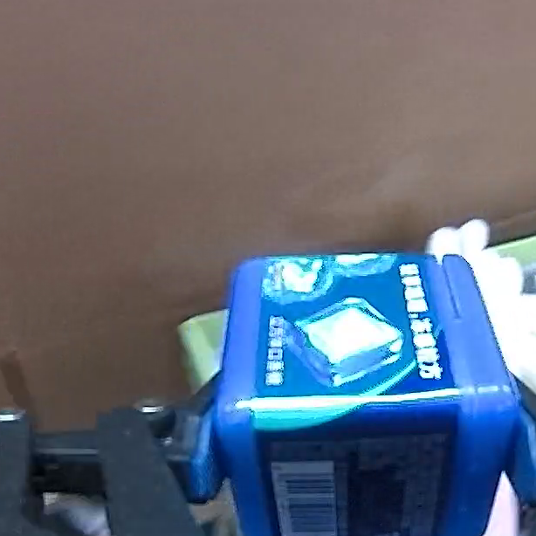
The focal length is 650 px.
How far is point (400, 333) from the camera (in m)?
0.117
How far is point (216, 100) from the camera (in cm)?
25.4
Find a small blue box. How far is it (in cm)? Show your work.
Location: (364, 416)
Edges: (214, 407), (517, 400)
Size in pixels = √((517 − 214)² + (407 − 400)²) = 303 px
Real size ≈ 5.2 cm
Depth = focal length × real size ÷ size in pixels = 650 × 5.2 ÷ 303 = 11.2 cm
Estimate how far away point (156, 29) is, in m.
0.228
